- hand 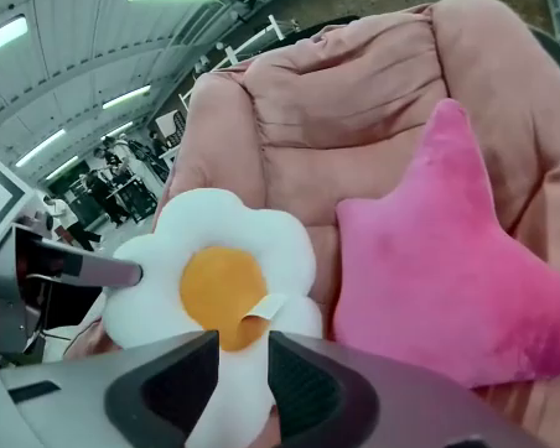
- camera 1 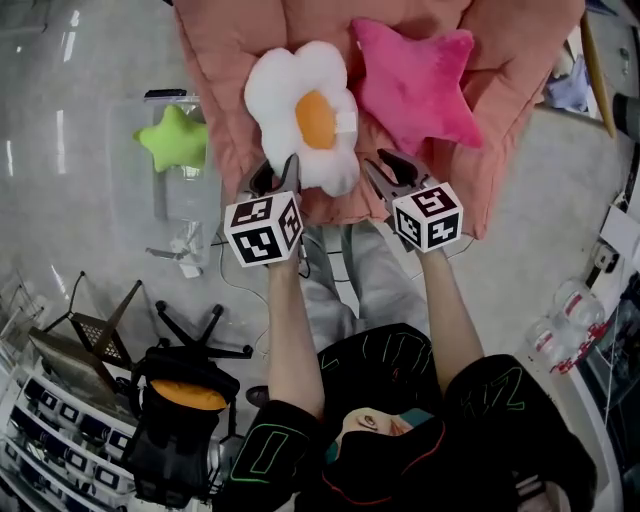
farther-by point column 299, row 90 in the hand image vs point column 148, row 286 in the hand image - 163 mm
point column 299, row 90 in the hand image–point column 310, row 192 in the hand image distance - 184 mm
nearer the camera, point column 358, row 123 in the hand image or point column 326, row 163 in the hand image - point column 358, row 123 in the hand image
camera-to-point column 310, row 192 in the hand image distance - 350 mm
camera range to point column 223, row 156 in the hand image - 333 mm
